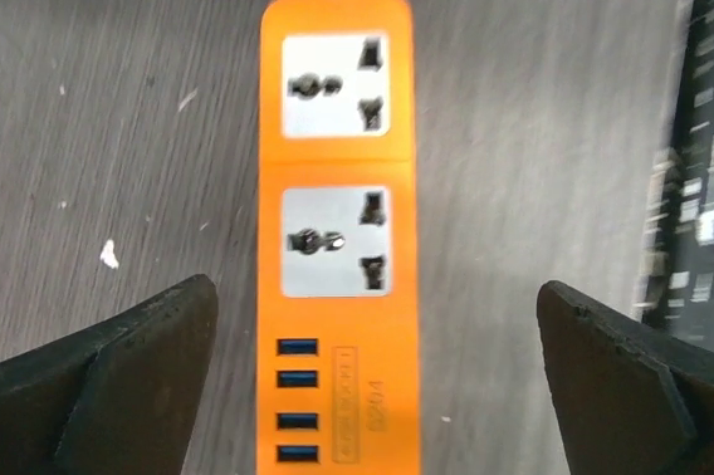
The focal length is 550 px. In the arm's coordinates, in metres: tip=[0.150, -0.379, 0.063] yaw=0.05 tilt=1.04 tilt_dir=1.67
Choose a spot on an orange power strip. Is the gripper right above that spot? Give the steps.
Orange power strip: pixel (337, 249)
Where the gripper would land: (381, 294)
Error right in the image ≈ -0.013 m
Error up in the image ≈ 0.014 m
Image right, in the arm's axes = (cos(yaw), sin(yaw)) = (cos(0.05), sin(0.05)) = (0.999, 0.050)
Image up, in the arm's axes = (-sin(yaw), cos(yaw)) = (-0.050, 0.999)
Move = error right × image right + error up × image up = -0.013 × (0.999, 0.050) + 0.014 × (-0.050, 0.999) = (-0.014, 0.013) m
Goal = tip + move = (0.150, -0.379) + (-0.014, 0.013) = (0.136, -0.366) m
Distance to move = √((-0.014)² + 0.013²) = 0.019 m
Lined up (within 0.02 m)? 0.019 < 0.02, so yes
